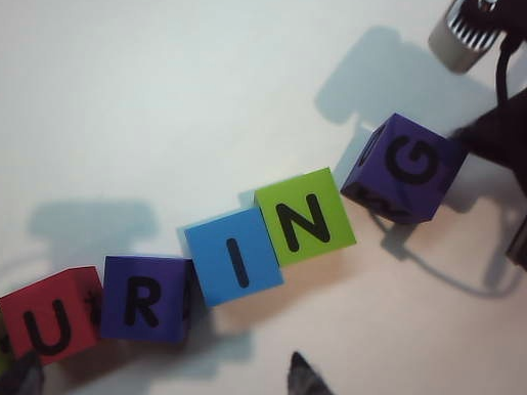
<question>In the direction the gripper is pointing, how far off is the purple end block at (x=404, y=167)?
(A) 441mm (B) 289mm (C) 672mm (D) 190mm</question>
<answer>D</answer>
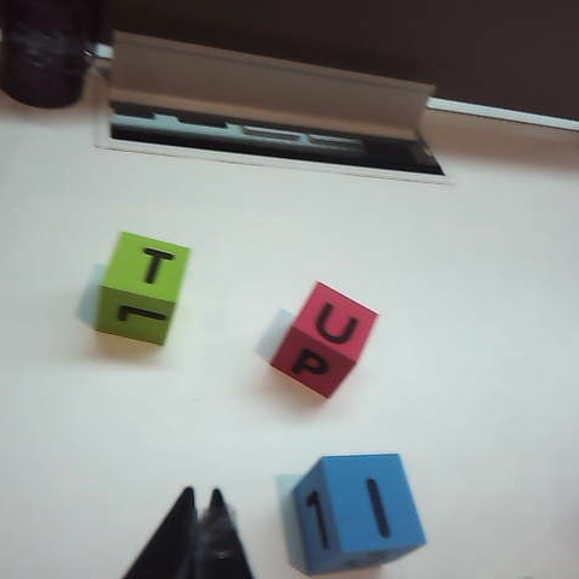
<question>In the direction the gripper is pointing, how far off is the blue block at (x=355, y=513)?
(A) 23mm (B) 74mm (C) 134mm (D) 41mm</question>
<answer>C</answer>
